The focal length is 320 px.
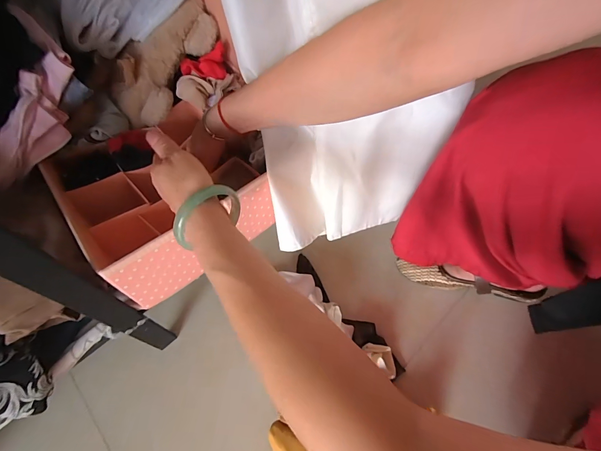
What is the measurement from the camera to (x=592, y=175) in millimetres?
207

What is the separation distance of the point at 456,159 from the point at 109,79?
1.581ft

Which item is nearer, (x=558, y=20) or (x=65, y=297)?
(x=558, y=20)

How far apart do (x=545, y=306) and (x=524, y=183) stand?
0.559 ft

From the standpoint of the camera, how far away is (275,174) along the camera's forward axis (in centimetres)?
39.4

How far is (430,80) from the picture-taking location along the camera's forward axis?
0.23 meters

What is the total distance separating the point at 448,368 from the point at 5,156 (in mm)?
677

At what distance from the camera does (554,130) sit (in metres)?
0.20

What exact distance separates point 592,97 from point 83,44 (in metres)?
0.57

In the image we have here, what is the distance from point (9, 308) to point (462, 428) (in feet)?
1.29

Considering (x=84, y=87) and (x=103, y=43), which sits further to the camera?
(x=103, y=43)

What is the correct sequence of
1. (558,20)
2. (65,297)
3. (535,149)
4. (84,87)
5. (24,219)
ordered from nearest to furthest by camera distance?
(558,20) < (535,149) < (65,297) < (24,219) < (84,87)

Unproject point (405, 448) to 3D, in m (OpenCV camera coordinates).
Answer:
(0.053, 0.112, 0.159)

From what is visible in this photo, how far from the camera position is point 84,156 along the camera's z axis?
17.21 inches

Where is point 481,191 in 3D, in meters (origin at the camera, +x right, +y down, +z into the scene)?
(0.152, -0.029, 0.266)

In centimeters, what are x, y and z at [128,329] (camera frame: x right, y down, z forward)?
(-22.6, 13.7, 41.5)

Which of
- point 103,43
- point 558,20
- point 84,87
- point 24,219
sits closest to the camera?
point 558,20

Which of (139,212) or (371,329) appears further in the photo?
(371,329)

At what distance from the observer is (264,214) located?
443mm

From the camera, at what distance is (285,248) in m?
0.43

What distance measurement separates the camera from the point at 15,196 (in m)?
0.38

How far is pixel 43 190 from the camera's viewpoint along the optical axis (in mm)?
382

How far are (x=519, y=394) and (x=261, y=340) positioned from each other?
0.49 m
